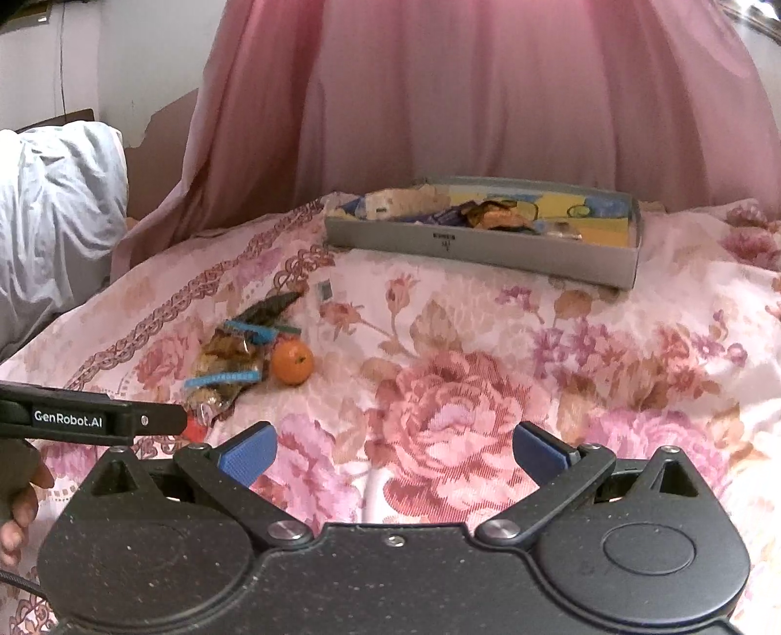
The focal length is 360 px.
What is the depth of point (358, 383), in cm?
28.3
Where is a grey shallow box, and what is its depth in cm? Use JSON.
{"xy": [481, 246], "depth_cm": 32.3}
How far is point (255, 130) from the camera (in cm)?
54.6
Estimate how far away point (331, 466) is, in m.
0.223
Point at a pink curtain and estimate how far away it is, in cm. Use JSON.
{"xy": [463, 96], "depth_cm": 53.9}
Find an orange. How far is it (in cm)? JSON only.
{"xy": [292, 362], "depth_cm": 28.3}
